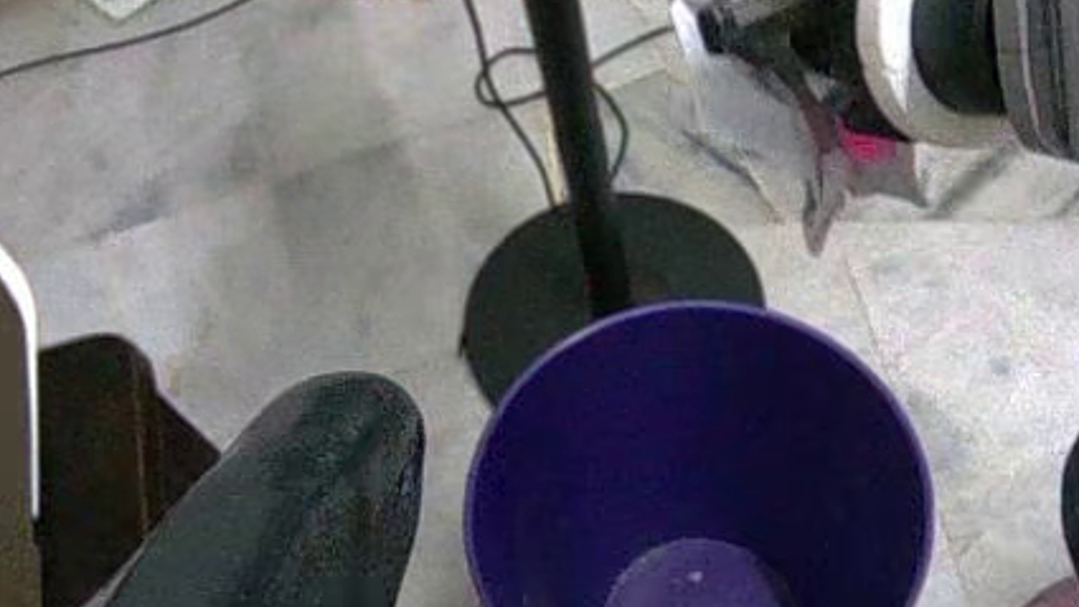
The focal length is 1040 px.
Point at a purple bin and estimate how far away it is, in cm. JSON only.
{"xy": [699, 511], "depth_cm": 83.8}
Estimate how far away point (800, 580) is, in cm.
81.3
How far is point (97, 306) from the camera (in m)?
0.992
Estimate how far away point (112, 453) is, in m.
0.471
